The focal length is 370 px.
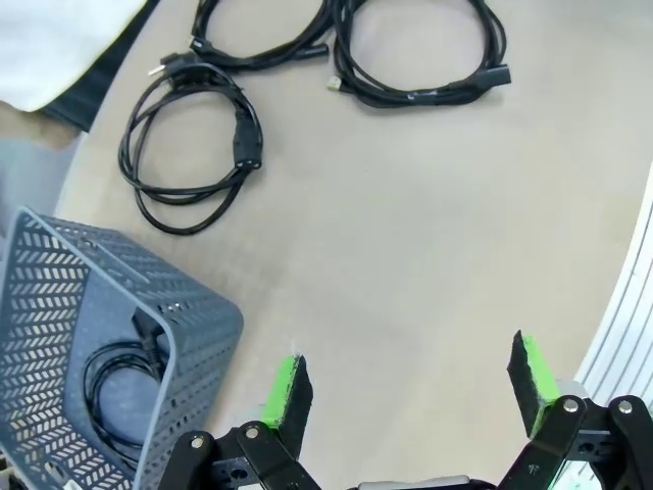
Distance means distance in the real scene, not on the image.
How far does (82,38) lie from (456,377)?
0.57 meters

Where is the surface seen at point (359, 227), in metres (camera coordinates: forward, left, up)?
(0.315, -0.027, 0.020)

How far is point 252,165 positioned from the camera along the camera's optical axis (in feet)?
0.99

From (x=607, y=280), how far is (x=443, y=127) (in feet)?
0.68

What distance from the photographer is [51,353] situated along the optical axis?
345 millimetres

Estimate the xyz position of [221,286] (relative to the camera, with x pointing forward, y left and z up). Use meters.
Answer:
(0.340, 0.101, -0.034)

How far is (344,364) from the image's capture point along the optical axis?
0.32 metres

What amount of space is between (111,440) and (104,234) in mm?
253

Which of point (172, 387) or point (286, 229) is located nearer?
point (172, 387)

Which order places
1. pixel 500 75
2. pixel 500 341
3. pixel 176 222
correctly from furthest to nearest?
1. pixel 176 222
2. pixel 500 341
3. pixel 500 75

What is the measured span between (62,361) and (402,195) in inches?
17.46

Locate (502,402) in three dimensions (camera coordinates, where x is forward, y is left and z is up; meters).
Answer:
(0.286, -0.155, -0.135)

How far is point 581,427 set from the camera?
7.4 cm

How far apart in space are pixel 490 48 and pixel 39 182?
2.01 meters

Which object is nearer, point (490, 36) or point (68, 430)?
point (490, 36)

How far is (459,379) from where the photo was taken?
0.29 m

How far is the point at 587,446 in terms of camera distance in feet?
0.25

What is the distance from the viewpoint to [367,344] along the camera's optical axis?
312mm

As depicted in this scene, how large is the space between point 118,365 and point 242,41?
37.8cm

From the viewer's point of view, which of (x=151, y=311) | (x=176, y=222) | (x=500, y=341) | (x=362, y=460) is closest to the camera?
(x=151, y=311)

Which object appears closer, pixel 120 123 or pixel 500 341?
pixel 500 341

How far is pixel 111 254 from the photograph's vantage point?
27.4cm

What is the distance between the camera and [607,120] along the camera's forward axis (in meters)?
0.27
